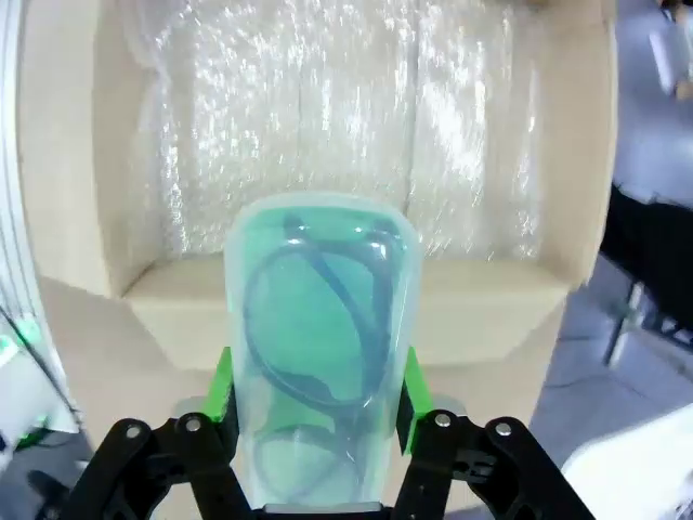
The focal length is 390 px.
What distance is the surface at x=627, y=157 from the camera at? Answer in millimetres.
1317 mm
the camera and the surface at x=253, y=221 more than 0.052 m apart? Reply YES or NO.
YES
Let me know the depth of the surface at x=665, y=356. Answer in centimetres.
138.5 cm
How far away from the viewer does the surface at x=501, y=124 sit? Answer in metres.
0.317 m
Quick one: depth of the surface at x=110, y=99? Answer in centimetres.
21.0 cm
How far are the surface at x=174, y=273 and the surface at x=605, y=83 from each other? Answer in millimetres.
374 mm
